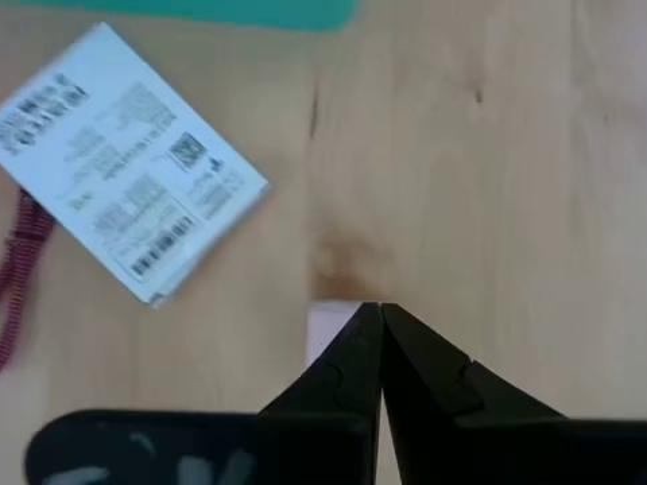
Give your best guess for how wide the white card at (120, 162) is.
0.08 m, roughly.
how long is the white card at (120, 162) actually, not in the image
It's about 0.12 m long.
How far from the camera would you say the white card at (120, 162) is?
0.21 m from the camera.
